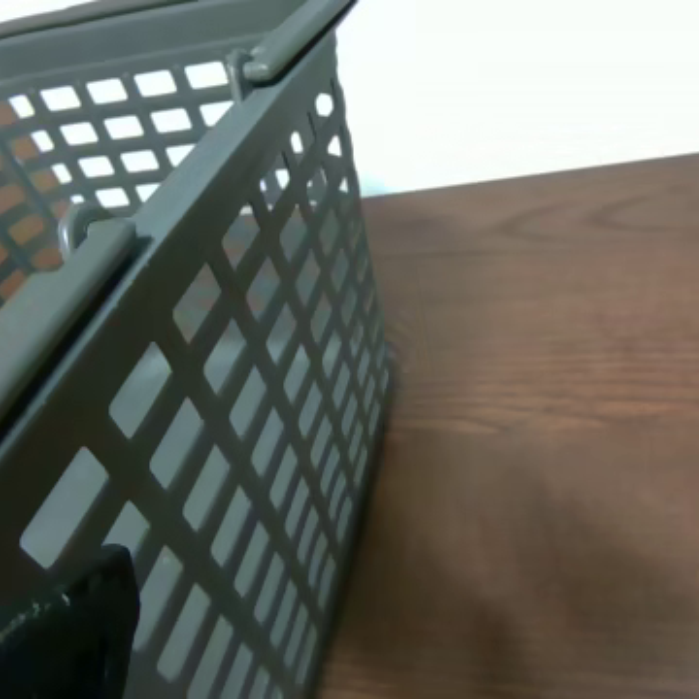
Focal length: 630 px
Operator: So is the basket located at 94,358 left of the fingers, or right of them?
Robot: Left.
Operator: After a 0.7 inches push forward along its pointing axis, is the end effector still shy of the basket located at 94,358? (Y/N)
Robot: Y.
